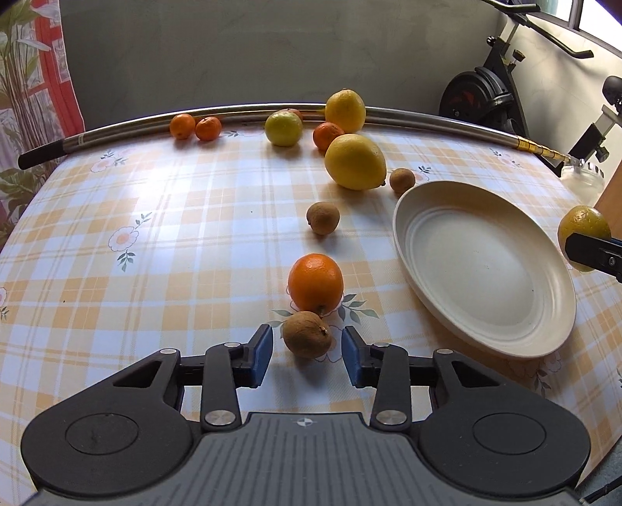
Q: What is the direct line distance between the big yellow lemon at <354, 161> and the greenish citrus at <283, 128>?
A: approx 115 millimeters
Q: How much larger is the depth of the greenish citrus at <283, 128> than that of the cream plate at <404, 218>?
A: Roughly 79 millimeters farther from the camera.
Q: What is the distance between the camera and the point at <441, 52>?
A: Roughly 1088 millimeters.
Q: what is distance of the orange at <315, 284> to the camera
A: That's 173 millimeters.
Q: Of the two, the checked tablecloth at <155, 233> and the small brown fruit at <306, 334>, which one is farther back?
A: The checked tablecloth is farther.
Q: Taking depth into account, what's the distance between the metal pole at <116, 130> and the cream plate at <404, 218>?
A: The distance is about 425 millimeters.
